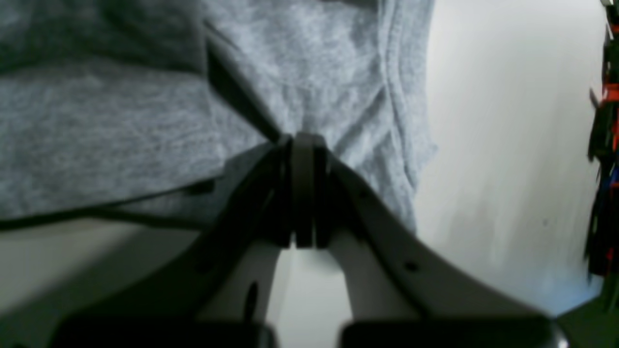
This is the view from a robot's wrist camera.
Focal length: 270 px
<question>what is distance between the spot at (x=70, y=269) and the spot at (x=76, y=277)
(Unit: metres) Number only.</question>
<answer>0.003</answer>
<question>please estimate depth for the spot at (x=417, y=267)
(Unit: metres) Number only.</question>
<answer>0.057</answer>
<question>Which of the spot at (x=185, y=280) and the spot at (x=70, y=269) is at the greater distance from the camera?</question>
<answer>spot at (x=70, y=269)</answer>
<question>Say which is more distant from the camera: the spot at (x=76, y=277) or the spot at (x=198, y=250).</question>
<answer>spot at (x=76, y=277)</answer>
<question>Looking at this photo, what's the depth of the spot at (x=163, y=306) (metres)? Number only.</question>
<answer>0.047</answer>
<question>So how far away from us is the spot at (x=383, y=220) in this picture (metres)? Number only.</question>
<answer>0.071</answer>
